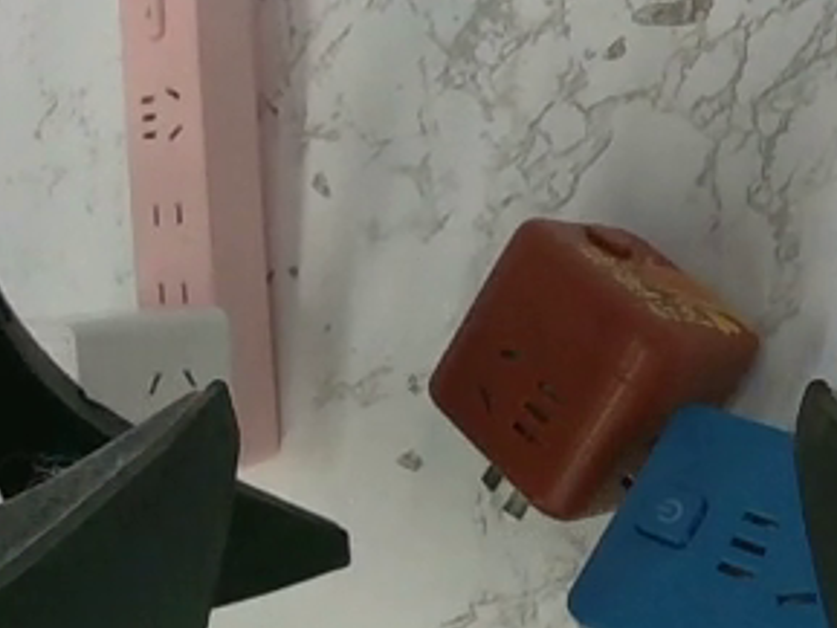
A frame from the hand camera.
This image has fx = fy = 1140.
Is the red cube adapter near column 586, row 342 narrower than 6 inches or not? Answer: Yes.
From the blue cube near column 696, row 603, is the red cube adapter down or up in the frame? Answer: up
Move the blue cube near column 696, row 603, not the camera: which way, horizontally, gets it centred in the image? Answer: left
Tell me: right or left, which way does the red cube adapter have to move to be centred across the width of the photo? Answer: left
